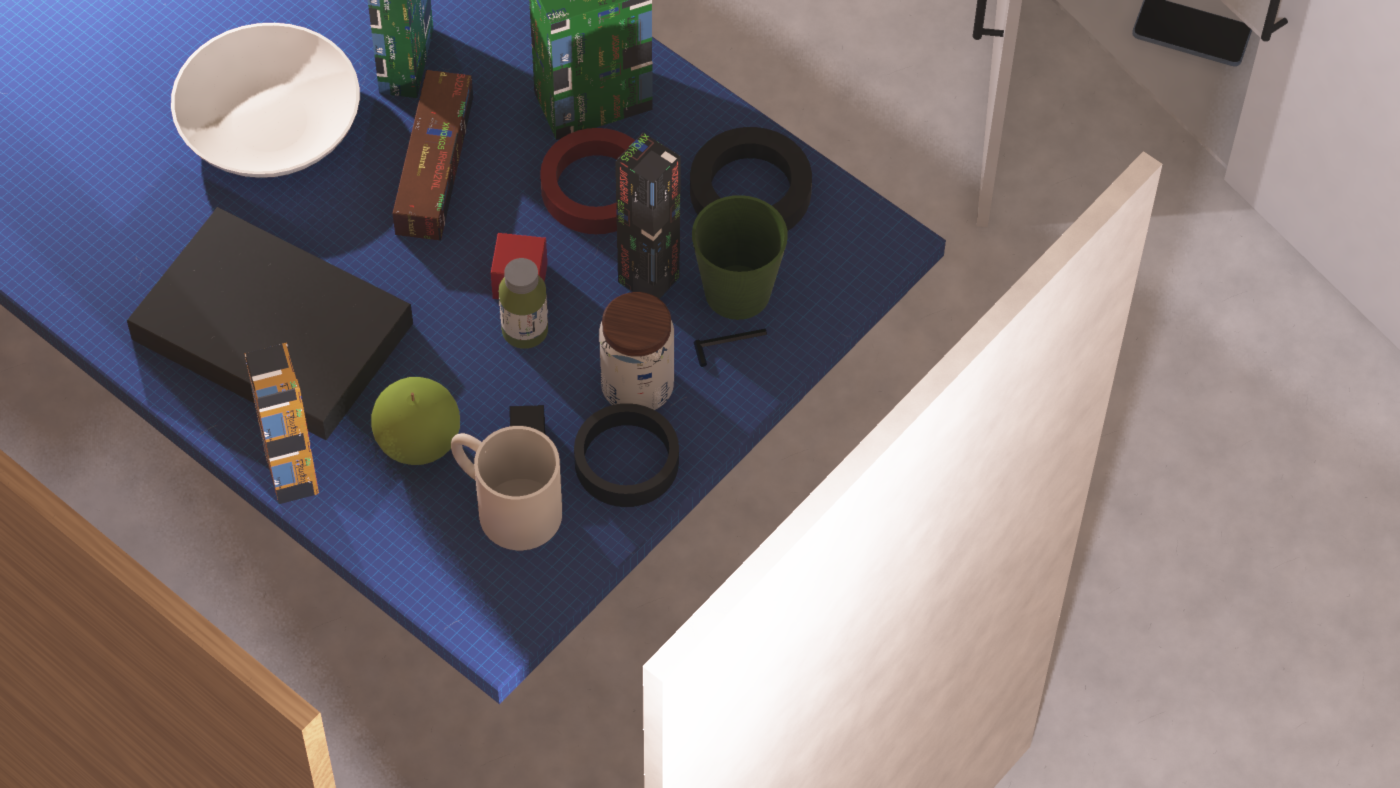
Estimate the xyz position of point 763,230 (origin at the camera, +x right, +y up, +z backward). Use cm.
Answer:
(5.8, 14.9, -294.6)

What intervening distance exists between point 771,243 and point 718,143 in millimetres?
146

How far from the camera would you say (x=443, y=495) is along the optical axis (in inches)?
112.96

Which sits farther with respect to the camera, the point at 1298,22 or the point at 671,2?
the point at 671,2

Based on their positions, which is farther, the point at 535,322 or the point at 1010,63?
the point at 1010,63

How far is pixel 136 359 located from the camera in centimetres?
294.0

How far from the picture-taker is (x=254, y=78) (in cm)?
309.9

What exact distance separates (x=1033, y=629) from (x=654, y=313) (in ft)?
2.332

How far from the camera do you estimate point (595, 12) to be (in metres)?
2.931

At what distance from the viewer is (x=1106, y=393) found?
301.3 centimetres

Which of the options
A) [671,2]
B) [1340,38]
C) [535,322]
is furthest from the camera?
[671,2]

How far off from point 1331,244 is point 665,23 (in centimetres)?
91.0

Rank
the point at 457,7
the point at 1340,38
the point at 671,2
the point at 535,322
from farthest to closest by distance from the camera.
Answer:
the point at 671,2 → the point at 1340,38 → the point at 457,7 → the point at 535,322

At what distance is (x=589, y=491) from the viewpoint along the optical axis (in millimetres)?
2868

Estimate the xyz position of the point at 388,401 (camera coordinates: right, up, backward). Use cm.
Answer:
(-27.4, -0.7, -284.1)

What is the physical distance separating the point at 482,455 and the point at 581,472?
0.102 metres

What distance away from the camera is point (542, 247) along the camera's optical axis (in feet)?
9.694

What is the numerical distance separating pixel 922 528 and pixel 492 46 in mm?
694

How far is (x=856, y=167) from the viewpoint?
4.103 meters

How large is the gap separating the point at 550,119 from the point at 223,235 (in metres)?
0.332

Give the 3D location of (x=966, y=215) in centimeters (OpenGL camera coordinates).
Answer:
(33.5, 22.5, -406.6)

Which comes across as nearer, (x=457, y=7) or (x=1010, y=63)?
(x=457, y=7)

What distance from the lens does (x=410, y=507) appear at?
286.2 centimetres
